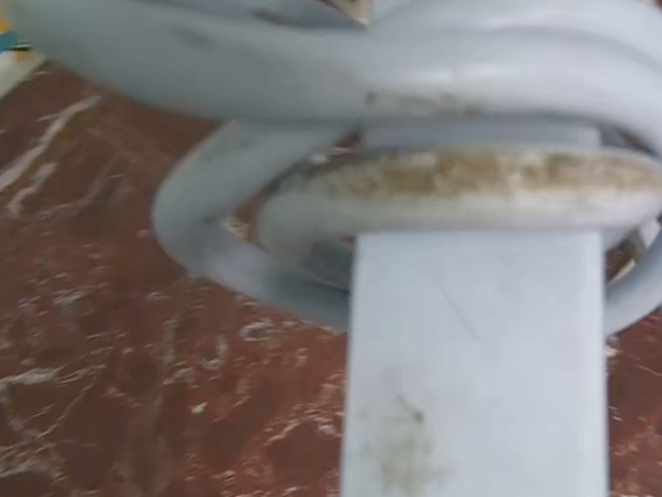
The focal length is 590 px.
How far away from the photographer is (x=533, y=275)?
5.9 centimetres

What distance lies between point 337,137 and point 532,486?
38 millimetres

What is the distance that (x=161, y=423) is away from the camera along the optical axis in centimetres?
33.6

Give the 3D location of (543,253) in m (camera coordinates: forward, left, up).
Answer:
(0.059, -0.022, 0.000)

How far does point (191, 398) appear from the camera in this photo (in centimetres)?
33.6

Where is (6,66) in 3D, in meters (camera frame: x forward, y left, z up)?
(0.469, 0.206, 0.108)

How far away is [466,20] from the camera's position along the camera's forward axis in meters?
0.063

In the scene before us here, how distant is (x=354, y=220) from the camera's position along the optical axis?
64 millimetres

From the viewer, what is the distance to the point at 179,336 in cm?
35.1

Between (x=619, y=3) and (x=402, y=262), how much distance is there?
0.117 feet

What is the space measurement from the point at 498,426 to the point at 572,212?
0.072 feet

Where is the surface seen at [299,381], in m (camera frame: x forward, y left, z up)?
(0.324, 0.015, -0.069)

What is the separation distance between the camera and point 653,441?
0.867 ft

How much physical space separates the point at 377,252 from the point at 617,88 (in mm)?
30

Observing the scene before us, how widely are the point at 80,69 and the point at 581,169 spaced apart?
1.99 inches

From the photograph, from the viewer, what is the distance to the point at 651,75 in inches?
2.40

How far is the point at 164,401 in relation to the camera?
0.340 metres

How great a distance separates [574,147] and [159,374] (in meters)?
0.318
